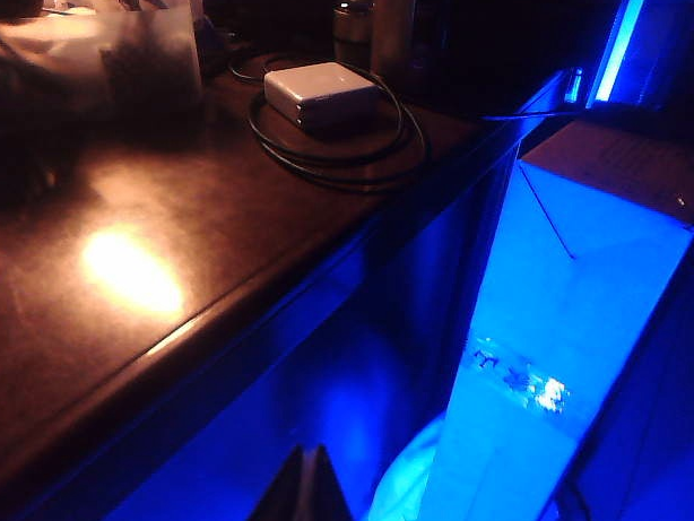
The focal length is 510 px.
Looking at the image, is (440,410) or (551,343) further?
(440,410)

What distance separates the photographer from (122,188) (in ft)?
1.190

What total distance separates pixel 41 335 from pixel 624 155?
0.375 metres

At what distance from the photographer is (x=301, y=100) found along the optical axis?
430 mm

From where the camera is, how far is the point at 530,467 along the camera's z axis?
0.468 m

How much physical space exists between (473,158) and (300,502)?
416 mm

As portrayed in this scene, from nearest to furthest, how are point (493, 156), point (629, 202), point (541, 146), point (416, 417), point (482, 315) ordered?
point (629, 202) < point (541, 146) < point (482, 315) < point (493, 156) < point (416, 417)

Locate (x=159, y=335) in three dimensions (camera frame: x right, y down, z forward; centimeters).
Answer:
(-9.1, 3.6, 25.4)

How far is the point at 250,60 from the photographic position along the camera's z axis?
23.20 inches

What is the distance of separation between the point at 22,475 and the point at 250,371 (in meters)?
0.118

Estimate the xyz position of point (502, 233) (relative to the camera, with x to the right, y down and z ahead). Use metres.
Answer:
(0.115, -0.020, 0.379)

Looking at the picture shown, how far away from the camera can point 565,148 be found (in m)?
0.364

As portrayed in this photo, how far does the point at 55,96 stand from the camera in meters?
0.421

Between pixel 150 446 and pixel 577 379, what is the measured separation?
305mm

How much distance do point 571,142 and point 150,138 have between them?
330 millimetres

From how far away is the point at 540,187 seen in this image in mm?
343

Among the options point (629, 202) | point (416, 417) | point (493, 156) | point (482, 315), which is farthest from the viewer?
point (416, 417)

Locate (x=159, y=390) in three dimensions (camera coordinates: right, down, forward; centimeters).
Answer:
(-8.6, 6.0, 23.9)

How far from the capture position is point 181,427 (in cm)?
26.0

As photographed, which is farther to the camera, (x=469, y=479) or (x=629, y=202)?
(x=469, y=479)

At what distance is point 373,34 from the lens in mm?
506

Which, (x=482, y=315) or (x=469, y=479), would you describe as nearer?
(x=482, y=315)

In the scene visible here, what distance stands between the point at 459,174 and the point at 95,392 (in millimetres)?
331
